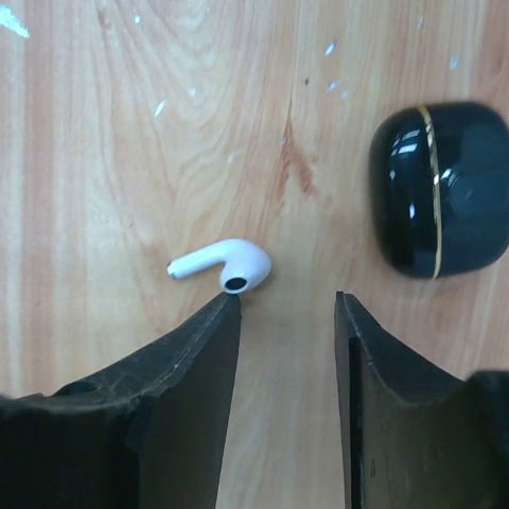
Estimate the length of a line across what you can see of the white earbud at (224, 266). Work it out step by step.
Actual size: about 3.3 cm
Endpoints: (168, 266), (270, 266)
Apparent size = 270 - 168 = 102 px
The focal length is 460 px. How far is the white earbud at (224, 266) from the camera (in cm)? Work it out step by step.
Depth = focal length * actual size / apparent size = 460 * 3.3 / 102 = 14.9 cm
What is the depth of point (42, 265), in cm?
14.1
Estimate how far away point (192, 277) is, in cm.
14.8
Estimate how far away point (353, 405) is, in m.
0.097
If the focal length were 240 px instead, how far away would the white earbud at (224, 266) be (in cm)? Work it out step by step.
Depth = focal length * actual size / apparent size = 240 * 3.3 / 102 = 7.8 cm
